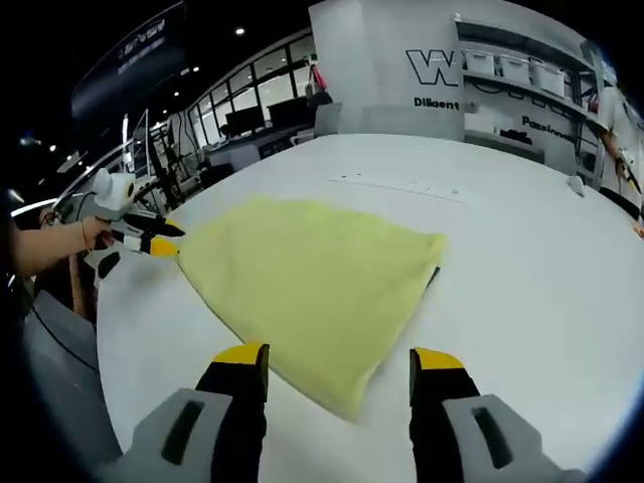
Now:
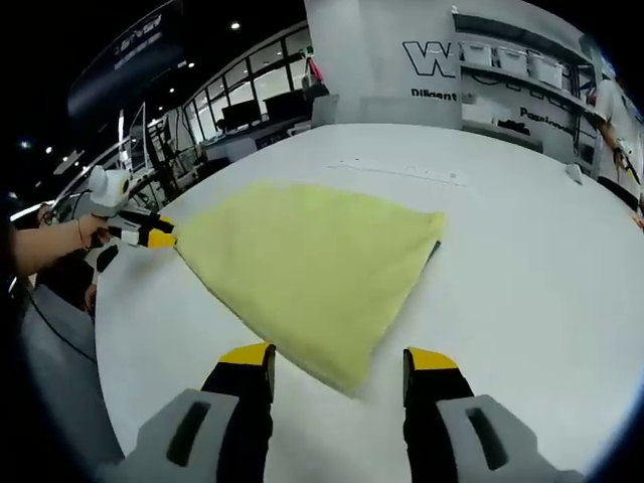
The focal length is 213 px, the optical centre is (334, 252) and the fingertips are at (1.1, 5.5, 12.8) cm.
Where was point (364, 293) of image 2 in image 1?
[364, 320]
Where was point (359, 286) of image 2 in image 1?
[359, 312]
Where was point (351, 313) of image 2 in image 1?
[351, 341]
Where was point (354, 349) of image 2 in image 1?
[353, 376]
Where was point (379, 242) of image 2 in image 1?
[379, 265]
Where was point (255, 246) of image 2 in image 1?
[255, 264]
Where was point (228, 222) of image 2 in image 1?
[229, 236]
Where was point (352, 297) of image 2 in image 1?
[352, 324]
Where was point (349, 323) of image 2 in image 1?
[349, 351]
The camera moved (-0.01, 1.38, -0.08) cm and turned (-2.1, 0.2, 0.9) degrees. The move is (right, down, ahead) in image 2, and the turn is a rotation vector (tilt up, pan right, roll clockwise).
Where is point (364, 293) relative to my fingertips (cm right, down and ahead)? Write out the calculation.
Same point in image 1: (364, 320)
Lens distortion: too large to triangulate
Estimated depth ≈ 15.8 cm
Right of the camera = (x - centre x) · depth / focal length = (364 - 334) · 15.8 / 213 = 2.2 cm
Down from the camera = (y - centre y) · depth / focal length = (293 - 252) · 15.8 / 213 = 3.0 cm
From the fingertips = (right, down, depth) - fingertips = (2.2, 3.0, 15.8) - (1.1, 5.5, 12.8) = (1.1, -2.5, 3.0) cm
Between the fingers? no
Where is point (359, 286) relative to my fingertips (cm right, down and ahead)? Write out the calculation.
Same point in image 1: (359, 312)
Lens distortion: too large to triangulate
Estimated depth ≈ 16.4 cm
Right of the camera = (x - centre x) · depth / focal length = (359 - 334) · 16.4 / 213 = 1.9 cm
Down from the camera = (y - centre y) · depth / focal length = (286 - 252) · 16.4 / 213 = 2.6 cm
From the fingertips = (right, down, depth) - fingertips = (1.9, 2.6, 16.4) - (1.1, 5.5, 12.8) = (0.8, -2.9, 3.6) cm
Between the fingers? no
